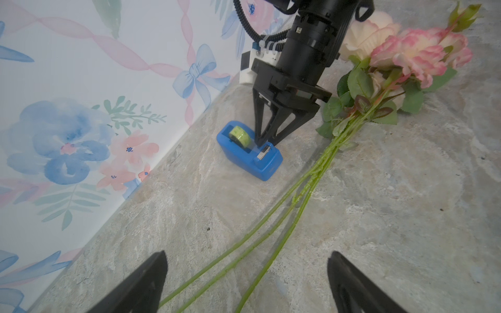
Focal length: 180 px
Which is closer to the fingertips of the gripper in this image, the yellow-green tape roll or the bouquet? -> The yellow-green tape roll
Is the gripper horizontally offset to the right of the blue tape dispenser? -> No
is the bouquet down or up from the blue tape dispenser in the photo? one word answer -> Up
